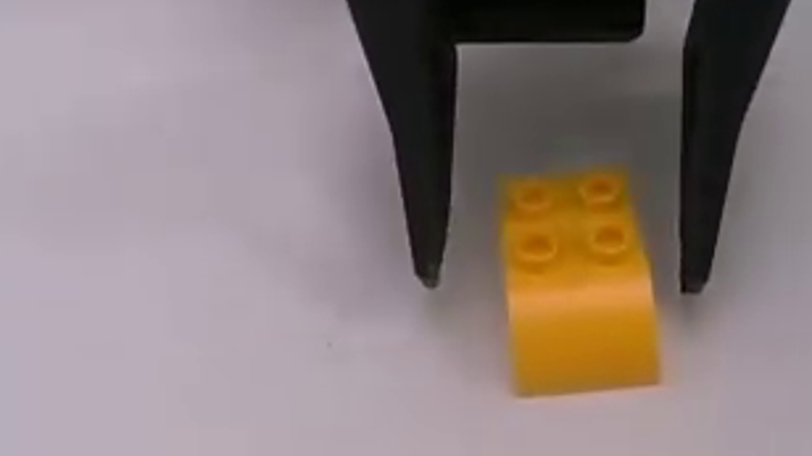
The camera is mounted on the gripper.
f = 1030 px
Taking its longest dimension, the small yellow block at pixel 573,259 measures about 5.0 centimeters.
